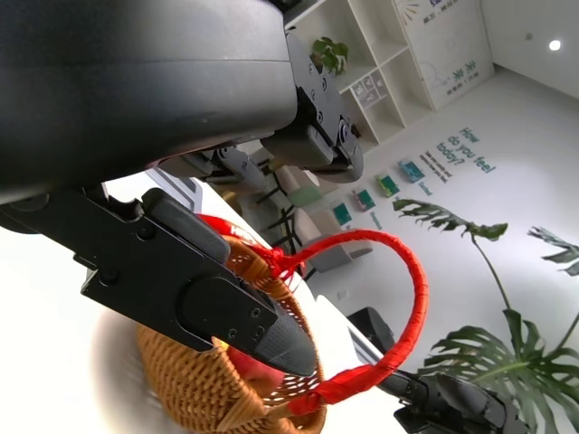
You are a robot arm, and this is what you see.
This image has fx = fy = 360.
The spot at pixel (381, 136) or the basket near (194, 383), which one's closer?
basket near (194, 383)
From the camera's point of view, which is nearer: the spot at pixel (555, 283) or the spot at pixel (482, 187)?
spot at pixel (555, 283)
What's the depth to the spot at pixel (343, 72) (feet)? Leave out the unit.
12.3
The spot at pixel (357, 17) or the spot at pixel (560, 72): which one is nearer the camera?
spot at pixel (560, 72)
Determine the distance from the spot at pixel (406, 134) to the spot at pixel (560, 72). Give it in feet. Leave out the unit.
4.7
